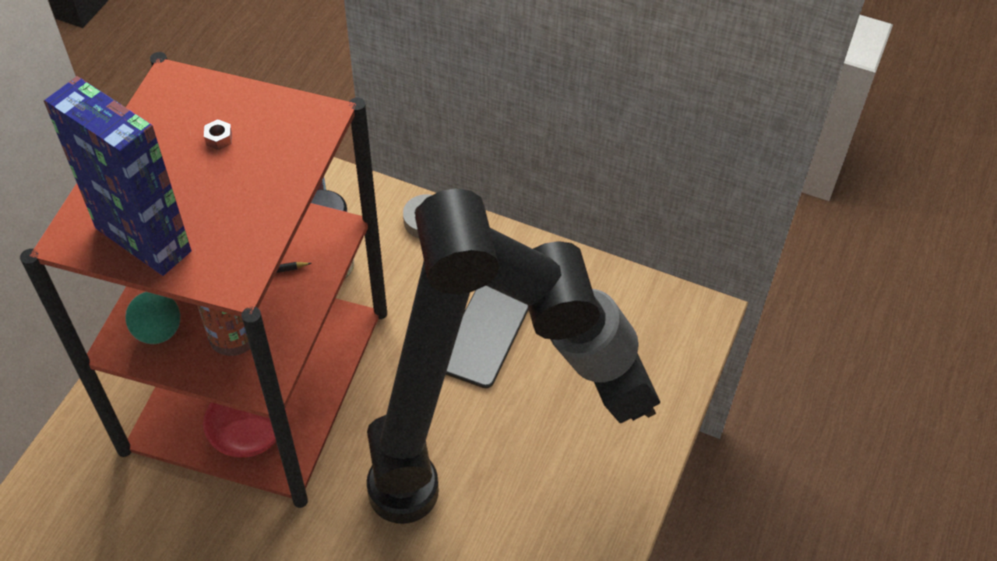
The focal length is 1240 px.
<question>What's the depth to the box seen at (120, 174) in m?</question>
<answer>1.06 m.</answer>
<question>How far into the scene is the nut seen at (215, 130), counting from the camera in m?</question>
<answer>1.27 m.</answer>
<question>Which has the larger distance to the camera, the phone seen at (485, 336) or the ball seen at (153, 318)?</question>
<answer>The phone.</answer>
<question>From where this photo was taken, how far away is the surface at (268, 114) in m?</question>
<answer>1.29 m.</answer>
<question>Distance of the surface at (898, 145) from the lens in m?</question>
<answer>2.93 m.</answer>
